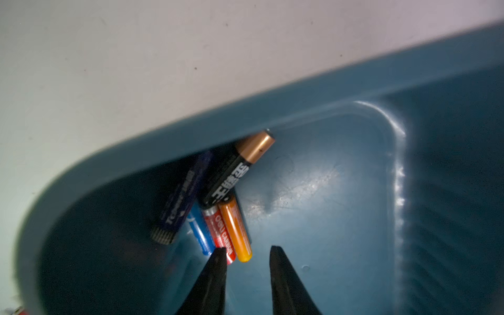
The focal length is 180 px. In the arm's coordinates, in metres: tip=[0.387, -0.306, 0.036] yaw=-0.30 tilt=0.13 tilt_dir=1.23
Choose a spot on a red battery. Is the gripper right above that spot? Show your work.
Red battery: pixel (219, 231)
Where the gripper would land: (250, 224)
Offset right in the image: about -0.019 m
Offset up in the image: about -0.002 m
Image right, in the arm's axes = (cos(yaw), sin(yaw)) = (cos(-0.30), sin(-0.30)) = (0.955, -0.296)
Image up, in the arm's axes = (-sin(yaw), cos(yaw)) = (0.296, 0.955)
Move = offset right * image right + offset up * image up = -0.019 * (0.955, -0.296) + (-0.002) * (0.296, 0.955) = (-0.019, 0.004) m
Goal = tip + move = (0.387, -0.306) + (-0.019, 0.004) = (0.368, -0.302) m
Length of the move = sqrt((-0.019)^2 + 0.004^2) = 0.019 m
Lined up (within 0.02 m)? 0.019 < 0.02, so yes
